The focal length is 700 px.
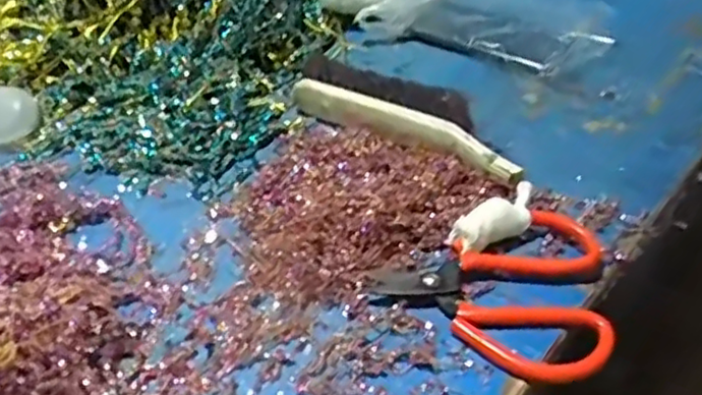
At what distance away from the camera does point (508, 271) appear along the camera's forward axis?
1.685 feet

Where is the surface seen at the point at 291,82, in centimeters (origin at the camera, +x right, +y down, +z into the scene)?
(-6.2, -12.0, 73.0)

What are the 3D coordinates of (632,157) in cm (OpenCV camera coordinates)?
(25.2, -3.6, 62.6)

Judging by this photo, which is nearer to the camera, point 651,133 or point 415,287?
point 415,287

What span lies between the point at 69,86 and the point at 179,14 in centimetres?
13.5

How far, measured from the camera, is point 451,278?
1.660ft

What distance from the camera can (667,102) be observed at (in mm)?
636

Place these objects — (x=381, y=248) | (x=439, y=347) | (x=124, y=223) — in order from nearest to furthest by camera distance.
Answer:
(x=439, y=347), (x=381, y=248), (x=124, y=223)

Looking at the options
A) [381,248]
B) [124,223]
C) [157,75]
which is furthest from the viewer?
[157,75]

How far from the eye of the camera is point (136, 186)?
628 mm

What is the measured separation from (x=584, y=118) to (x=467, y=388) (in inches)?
12.21

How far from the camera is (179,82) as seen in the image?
0.666 metres

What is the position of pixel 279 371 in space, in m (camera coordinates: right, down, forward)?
(-0.049, 0.118, 0.476)

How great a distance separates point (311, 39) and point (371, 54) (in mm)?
68

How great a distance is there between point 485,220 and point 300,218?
0.472ft

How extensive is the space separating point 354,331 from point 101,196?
0.276 meters

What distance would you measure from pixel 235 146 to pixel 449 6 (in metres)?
0.305

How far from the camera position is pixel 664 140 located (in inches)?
23.84

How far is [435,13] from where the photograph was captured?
2.519 ft

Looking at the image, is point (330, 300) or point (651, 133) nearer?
point (330, 300)

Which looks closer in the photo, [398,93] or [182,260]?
[182,260]

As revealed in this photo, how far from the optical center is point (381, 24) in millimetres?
762

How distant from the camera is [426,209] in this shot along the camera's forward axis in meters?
0.552
